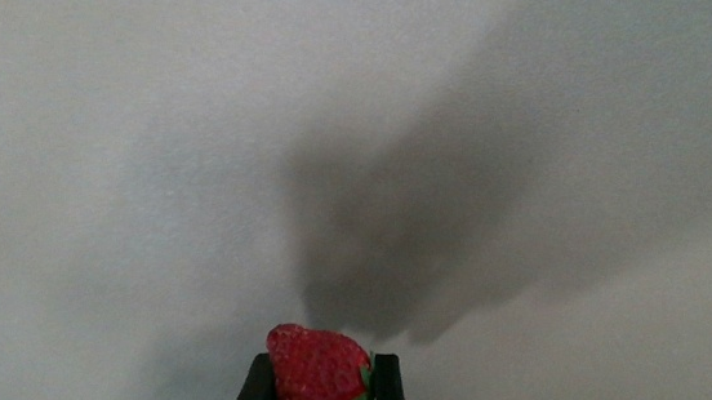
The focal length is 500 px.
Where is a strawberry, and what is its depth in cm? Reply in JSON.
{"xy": [321, 367], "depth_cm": 13.4}
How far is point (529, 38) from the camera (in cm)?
13.5
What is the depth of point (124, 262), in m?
0.167
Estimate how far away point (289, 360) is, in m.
0.137
